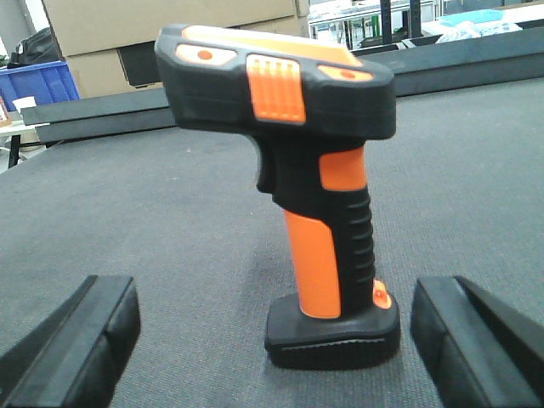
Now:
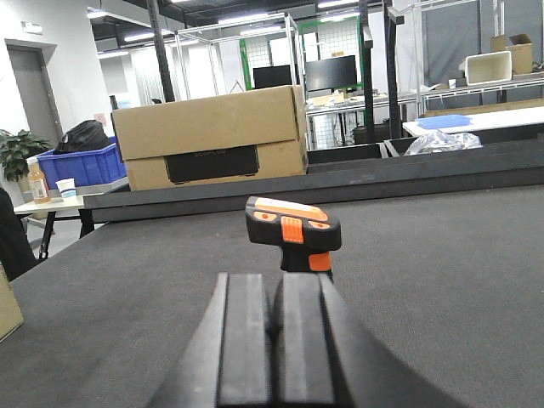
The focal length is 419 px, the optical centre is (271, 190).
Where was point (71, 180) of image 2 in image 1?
[31, 98]
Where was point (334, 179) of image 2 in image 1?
hidden
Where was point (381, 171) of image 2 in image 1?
[415, 55]
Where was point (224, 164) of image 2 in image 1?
hidden
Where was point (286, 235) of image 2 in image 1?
[261, 104]
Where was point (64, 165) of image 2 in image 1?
[22, 81]
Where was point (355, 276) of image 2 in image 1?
[391, 200]
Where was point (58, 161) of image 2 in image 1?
[14, 76]
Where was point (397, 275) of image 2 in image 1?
[462, 197]
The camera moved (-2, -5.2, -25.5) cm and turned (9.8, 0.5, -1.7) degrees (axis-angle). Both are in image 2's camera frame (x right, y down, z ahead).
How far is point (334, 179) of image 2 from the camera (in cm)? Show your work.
Same point in image 1: hidden, so can't triangulate
Estimated depth ≈ 103.1 cm
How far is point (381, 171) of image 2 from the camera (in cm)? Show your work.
Same point in image 1: (415, 55)
Lens distortion: small
Without the rotation = (415, 55) rotated by (-9.8, -0.5, 1.7) degrees = (408, 135)
Disparity in y = 135 − 171 = -36 px
Pixels from centre = 135 − 190 = -55 px
Depth = (focal length × move down − pixels from centre × move ahead) / disparity = (419 × (-5.2) − (-55) × (-25.5)) / (-36) = (-2178.8 − 1402.5) / (-36) = -3581.3 / (-36) = 99.5 cm
